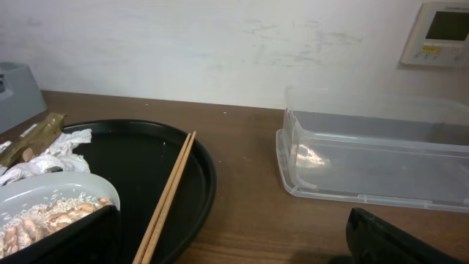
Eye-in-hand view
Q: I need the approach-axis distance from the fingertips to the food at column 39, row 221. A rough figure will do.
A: ~13cm
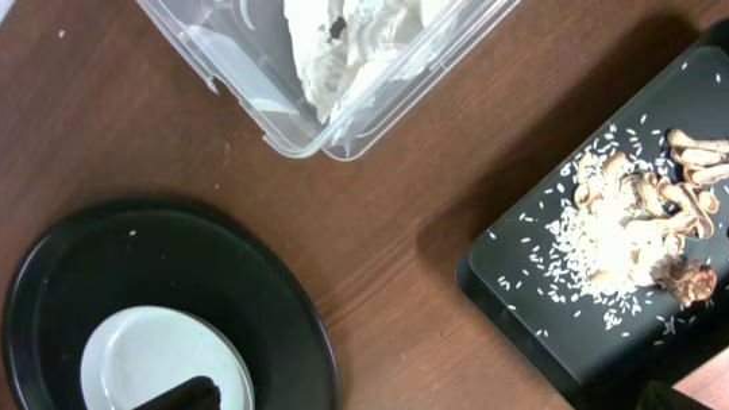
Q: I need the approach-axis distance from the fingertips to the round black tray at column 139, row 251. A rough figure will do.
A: ~31cm
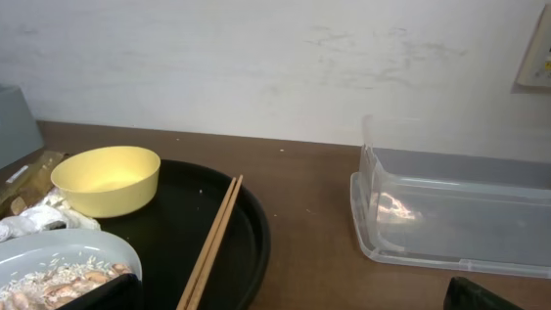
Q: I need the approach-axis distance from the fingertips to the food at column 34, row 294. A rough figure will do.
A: ~13cm
